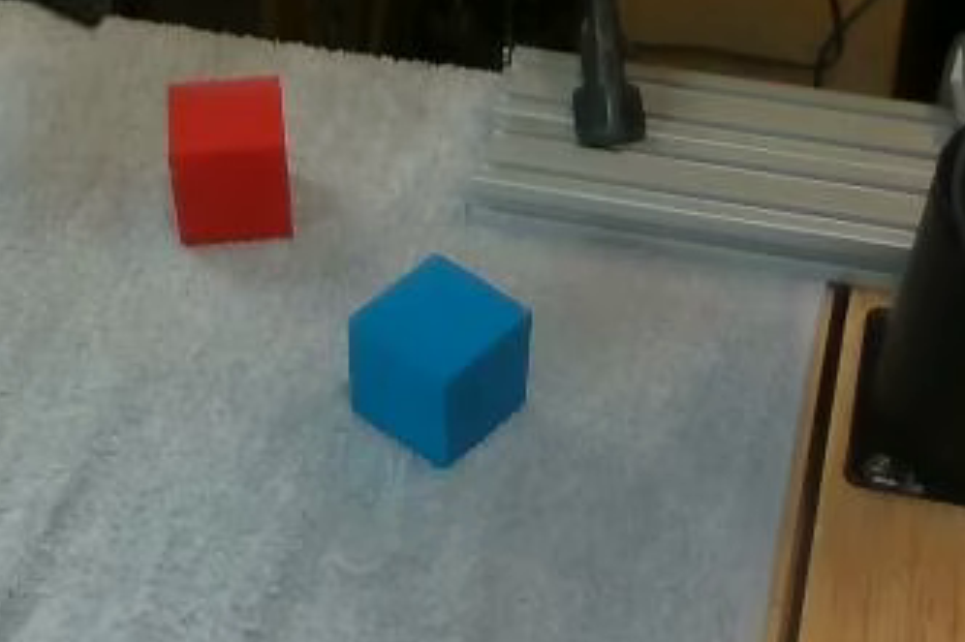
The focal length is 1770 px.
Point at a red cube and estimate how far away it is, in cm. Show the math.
Pixel: (228, 149)
Opposite edges: (222, 83), (234, 239)
Size in the image = √((234 - 222)² + (239 - 83)²) = 156 px
True size ≈ 5.0 cm
Distance from the camera = focal length × true size / size in the image = 1770 × 5.0 / 156 = 56.7 cm
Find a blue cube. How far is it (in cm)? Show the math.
Pixel: (440, 344)
Opposite edges: (361, 310), (516, 408)
Size in the image = √((516 - 361)² + (408 - 310)²) = 183 px
True size ≈ 5.4 cm
Distance from the camera = focal length × true size / size in the image = 1770 × 5.4 / 183 = 52.2 cm
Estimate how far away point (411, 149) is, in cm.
58.6
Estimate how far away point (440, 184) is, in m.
0.576
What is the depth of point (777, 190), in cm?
57.1
